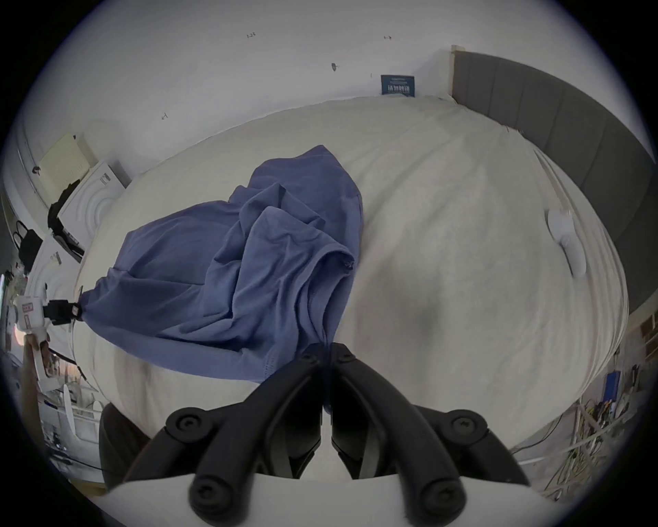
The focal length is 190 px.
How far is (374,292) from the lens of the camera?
0.194 m

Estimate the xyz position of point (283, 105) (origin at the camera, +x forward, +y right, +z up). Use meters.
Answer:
(0.755, -0.230, 0.802)

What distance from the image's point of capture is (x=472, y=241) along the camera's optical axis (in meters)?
0.203

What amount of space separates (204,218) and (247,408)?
0.306 metres

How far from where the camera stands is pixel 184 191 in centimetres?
39.9

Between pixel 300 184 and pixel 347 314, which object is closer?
pixel 347 314

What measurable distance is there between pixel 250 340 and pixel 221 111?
1163mm

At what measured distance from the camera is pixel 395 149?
1.064 ft

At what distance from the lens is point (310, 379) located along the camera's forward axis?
0.073 meters

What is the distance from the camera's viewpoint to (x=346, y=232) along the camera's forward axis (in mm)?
216

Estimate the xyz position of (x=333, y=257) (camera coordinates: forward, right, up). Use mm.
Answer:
(175, 4, 6)

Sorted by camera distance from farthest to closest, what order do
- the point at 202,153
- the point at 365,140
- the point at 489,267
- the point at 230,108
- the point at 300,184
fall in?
1. the point at 230,108
2. the point at 202,153
3. the point at 365,140
4. the point at 300,184
5. the point at 489,267

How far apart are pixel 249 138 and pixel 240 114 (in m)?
0.503

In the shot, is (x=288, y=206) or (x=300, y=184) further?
(x=300, y=184)

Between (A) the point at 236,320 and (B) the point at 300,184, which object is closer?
(A) the point at 236,320

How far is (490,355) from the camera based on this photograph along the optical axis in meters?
0.136

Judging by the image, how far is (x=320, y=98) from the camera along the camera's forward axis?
0.738 metres

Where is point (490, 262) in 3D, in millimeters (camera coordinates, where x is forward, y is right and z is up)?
(185, 198, 2)

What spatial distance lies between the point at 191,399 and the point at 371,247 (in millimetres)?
286

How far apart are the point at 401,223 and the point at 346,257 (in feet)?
0.340

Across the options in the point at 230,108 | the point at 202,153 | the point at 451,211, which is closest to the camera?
the point at 451,211

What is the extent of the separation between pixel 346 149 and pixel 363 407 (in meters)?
0.407

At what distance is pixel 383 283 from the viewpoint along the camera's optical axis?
19.7 cm
